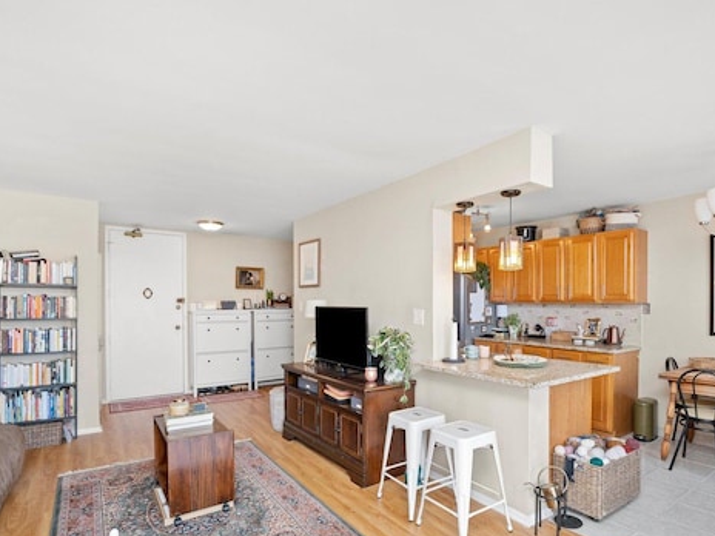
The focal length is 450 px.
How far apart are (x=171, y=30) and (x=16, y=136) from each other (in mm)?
1889

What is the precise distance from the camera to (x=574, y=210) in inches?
193

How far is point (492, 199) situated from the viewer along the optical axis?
309cm

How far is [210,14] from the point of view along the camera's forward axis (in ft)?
5.71

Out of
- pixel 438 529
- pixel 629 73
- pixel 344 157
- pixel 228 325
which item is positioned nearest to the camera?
pixel 629 73

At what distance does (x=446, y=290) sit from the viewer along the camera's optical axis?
3408mm

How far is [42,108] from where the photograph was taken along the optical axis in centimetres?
266

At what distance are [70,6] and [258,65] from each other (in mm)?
664

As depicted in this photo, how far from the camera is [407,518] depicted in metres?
2.67

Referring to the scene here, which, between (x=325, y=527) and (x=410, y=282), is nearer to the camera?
(x=325, y=527)

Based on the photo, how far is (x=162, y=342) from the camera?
646 cm

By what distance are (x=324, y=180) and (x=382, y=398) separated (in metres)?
1.89

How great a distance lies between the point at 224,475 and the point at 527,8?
2.99m

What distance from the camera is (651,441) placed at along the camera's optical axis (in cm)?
401

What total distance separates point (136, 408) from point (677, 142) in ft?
20.5

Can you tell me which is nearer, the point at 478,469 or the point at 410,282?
the point at 478,469

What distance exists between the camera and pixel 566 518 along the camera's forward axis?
8.32ft

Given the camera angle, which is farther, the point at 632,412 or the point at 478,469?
the point at 632,412

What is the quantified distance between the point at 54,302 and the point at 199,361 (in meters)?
2.19

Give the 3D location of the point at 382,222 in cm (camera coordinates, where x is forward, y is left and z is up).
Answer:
(404, -25, 40)

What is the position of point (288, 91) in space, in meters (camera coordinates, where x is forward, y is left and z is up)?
(2.33, 0.32, 0.87)

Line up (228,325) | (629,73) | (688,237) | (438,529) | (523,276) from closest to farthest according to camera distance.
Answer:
(629,73)
(438,529)
(688,237)
(523,276)
(228,325)

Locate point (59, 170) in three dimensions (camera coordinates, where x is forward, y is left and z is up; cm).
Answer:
(384, 230, 75)
